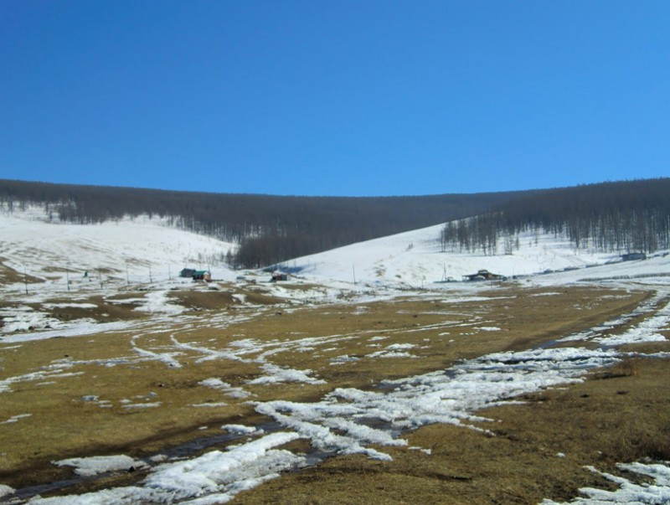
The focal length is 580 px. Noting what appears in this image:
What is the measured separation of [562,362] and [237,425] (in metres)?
14.1

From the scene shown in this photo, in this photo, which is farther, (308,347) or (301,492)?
(308,347)

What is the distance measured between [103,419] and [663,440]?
13798 mm

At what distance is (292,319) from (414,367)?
35617 mm

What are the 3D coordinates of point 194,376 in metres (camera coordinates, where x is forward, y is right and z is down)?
(24.36, -5.85, 5.17)

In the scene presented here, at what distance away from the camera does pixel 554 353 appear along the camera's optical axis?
987 inches

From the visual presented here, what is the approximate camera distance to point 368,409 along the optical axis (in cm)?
1603

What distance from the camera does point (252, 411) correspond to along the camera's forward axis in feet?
54.9

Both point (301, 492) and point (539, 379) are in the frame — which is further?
point (539, 379)

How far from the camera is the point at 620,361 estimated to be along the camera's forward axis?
22047 millimetres

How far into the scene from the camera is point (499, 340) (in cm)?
3312

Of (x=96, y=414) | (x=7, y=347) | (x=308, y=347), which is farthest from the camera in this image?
(x=7, y=347)

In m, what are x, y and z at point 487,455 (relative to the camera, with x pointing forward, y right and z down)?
(11.47, 3.00, 3.98)

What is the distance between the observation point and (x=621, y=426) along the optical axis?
12.9 m

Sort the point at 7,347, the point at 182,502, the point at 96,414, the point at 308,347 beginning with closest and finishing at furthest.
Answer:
the point at 182,502 → the point at 96,414 → the point at 308,347 → the point at 7,347

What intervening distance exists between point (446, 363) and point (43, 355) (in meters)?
23.8

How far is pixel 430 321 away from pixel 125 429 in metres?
38.7

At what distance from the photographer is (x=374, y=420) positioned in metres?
14.9

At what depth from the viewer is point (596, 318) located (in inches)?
1802

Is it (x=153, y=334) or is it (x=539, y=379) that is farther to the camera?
(x=153, y=334)

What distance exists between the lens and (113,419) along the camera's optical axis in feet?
53.2

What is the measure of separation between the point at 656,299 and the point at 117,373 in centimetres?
6404

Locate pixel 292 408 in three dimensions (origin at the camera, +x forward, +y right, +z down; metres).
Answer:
(16.72, -1.21, 4.46)
